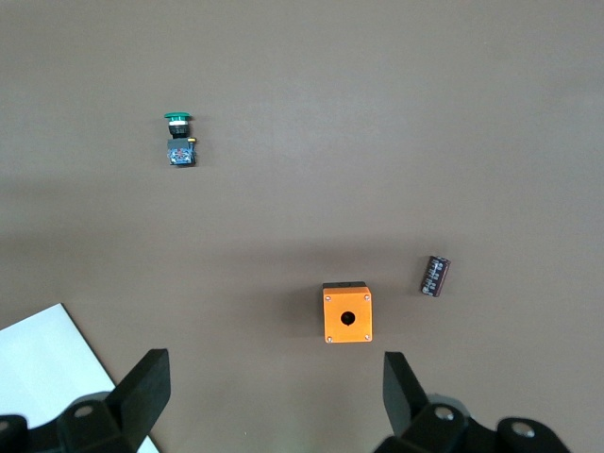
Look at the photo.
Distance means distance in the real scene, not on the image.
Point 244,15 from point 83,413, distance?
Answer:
58.6 cm
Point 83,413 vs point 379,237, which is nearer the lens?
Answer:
point 83,413
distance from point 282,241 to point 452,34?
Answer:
41.3 cm
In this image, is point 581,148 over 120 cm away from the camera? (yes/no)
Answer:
no
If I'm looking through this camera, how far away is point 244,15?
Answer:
55.2 cm
